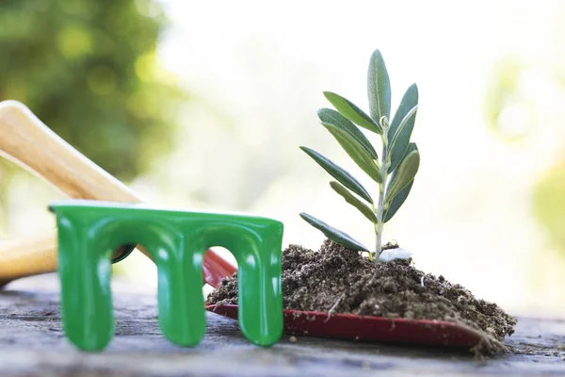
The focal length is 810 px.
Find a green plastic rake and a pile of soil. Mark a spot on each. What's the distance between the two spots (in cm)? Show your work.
Green plastic rake: pixel (172, 268), depth ~ 27.8 cm
Pile of soil: pixel (377, 291), depth ~ 30.2 cm
Difference across the image ~ 7.3 cm
Depth difference = 30.2 - 27.8 = 2.4 cm
Distance = sqrt(difference across the image**2 + depth difference**2) = sqrt(7.3**2 + 2.4**2) = 7.7 cm
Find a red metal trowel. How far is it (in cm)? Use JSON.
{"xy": [370, 328], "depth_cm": 29.6}
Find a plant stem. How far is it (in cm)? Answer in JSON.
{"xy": [380, 192], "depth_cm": 32.3}
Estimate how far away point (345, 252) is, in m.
0.32
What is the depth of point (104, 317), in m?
0.27
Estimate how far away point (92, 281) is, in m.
0.26
